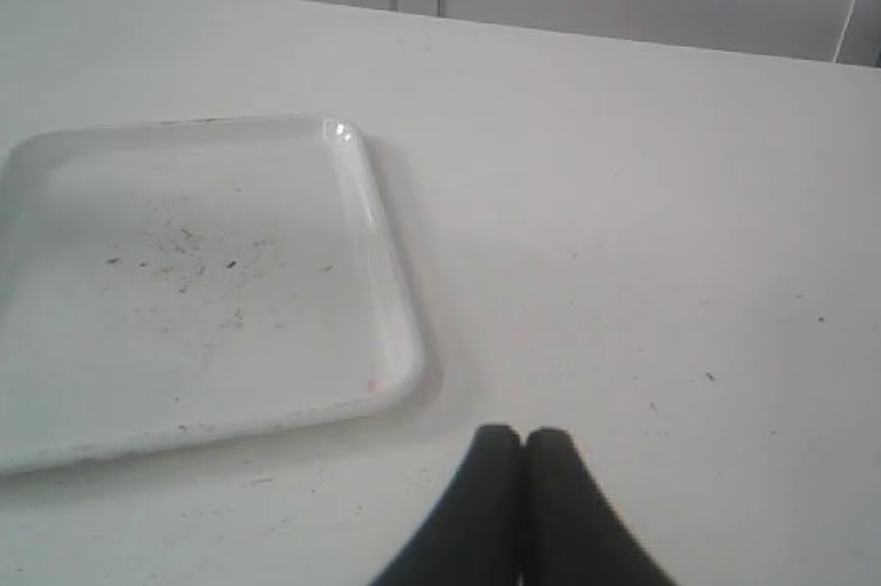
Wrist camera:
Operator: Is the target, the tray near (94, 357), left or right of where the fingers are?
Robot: left
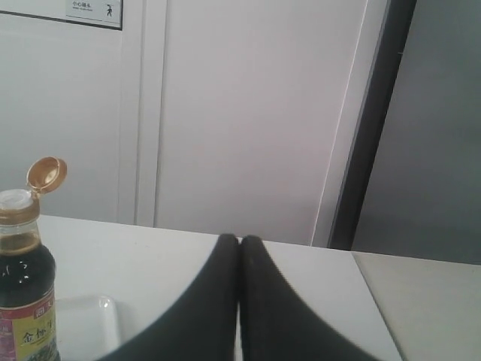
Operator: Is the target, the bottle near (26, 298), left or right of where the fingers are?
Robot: left
